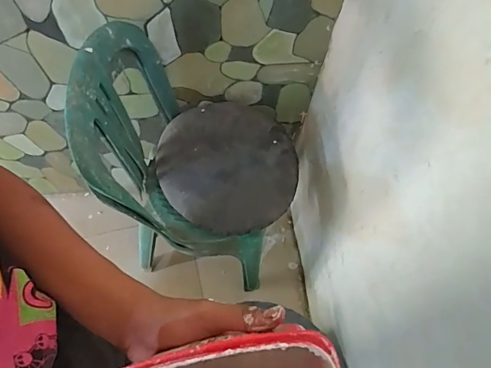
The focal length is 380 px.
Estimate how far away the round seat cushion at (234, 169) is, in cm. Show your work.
Edges: (153, 166), (299, 167)
Physical size ≈ 40.1 cm
Apparent size = sqrt((299 - 153)^2 + (167 - 166)^2) = 146 px
Depth = focal length * physical size / apparent size = 380 * 40.1 / 146 = 104.4 cm
